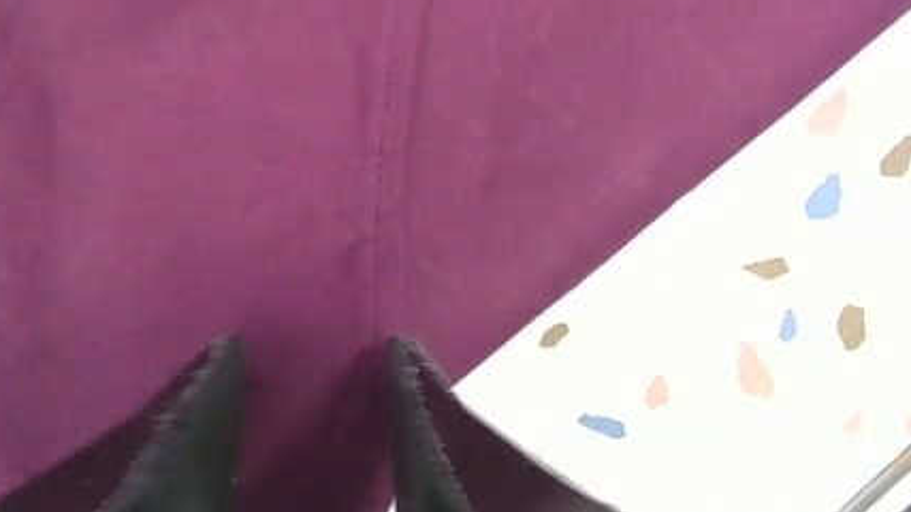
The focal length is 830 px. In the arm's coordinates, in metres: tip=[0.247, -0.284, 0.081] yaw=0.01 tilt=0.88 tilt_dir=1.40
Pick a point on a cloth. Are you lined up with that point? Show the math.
Cloth: pixel (114, 33)
Spot straight below the gripper: (296, 334)
Gap right in the image ≈ -0.036 m
Gap up in the image ≈ 0.058 m
Image right, in the arm's axes = (cos(yaw), sin(yaw)) = (cos(0.01), sin(0.01)) = (1.000, 0.010)
Image up, in the arm's axes = (-sin(yaw), cos(yaw)) = (-0.010, 1.000)
Move = gap right × image right + gap up × image up = -0.036 × (1.000, 0.010) + 0.058 × (-0.010, 1.000) = (-0.037, 0.058) m
Target = tip + move = (0.247, -0.284) + (-0.037, 0.058) = (0.210, -0.226) m
Distance to move = √((-0.037)² + 0.058²) = 0.069 m
Lined up (within 0.02 m)? 0.069 ≥ 0.02, so no
